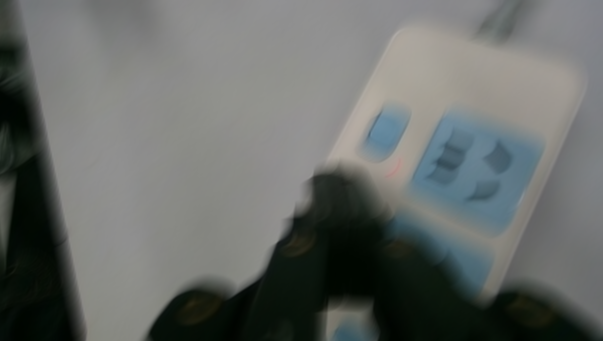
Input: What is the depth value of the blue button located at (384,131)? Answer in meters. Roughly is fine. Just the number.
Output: 0.12
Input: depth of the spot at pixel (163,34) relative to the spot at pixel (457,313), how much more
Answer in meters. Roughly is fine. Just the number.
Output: 0.15
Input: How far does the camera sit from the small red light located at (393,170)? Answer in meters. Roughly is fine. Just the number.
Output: 0.11
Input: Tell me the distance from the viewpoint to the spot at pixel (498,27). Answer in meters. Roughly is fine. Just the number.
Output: 0.13
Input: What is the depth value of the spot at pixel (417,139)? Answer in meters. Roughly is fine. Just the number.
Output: 0.11
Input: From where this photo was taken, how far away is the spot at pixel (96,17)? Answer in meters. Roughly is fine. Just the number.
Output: 0.21
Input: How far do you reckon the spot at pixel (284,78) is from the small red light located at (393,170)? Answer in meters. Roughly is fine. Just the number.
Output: 0.08
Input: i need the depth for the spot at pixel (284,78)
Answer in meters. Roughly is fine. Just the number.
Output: 0.17
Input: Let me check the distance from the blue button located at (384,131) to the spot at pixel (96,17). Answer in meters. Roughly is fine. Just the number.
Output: 0.22
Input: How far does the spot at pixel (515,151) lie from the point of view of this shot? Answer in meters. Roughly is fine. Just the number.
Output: 0.10
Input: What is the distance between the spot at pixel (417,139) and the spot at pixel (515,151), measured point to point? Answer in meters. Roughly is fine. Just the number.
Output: 0.03
